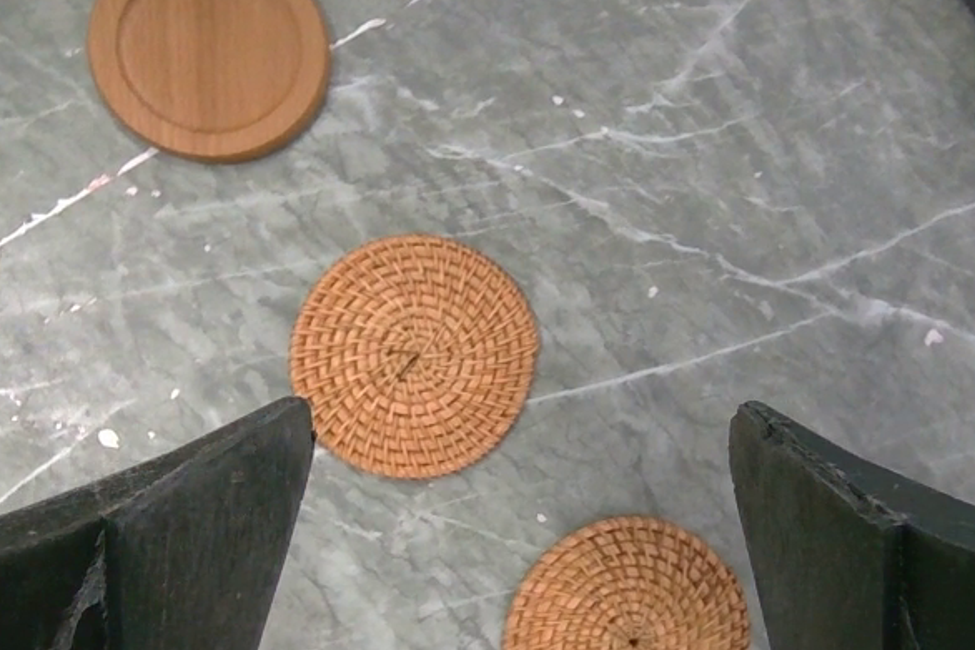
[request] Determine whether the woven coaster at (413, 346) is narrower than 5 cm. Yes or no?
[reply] no
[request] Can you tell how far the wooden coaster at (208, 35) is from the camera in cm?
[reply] 28.4 cm
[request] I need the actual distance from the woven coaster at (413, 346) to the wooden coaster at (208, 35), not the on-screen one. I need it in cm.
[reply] 14.7 cm
